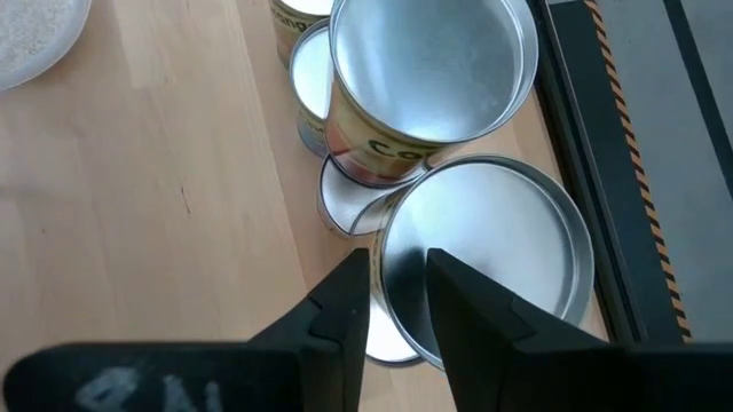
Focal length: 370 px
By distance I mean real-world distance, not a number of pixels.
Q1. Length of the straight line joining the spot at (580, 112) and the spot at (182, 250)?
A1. 34.9 centimeters

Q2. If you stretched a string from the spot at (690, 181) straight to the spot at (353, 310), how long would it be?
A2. 173.1 centimeters

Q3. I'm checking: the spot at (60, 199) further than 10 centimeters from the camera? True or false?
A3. True

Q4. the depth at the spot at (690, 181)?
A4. 133.3 centimeters

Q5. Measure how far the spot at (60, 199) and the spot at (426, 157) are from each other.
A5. 29.1 centimeters

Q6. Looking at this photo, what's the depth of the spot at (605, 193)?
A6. 31.5 centimeters

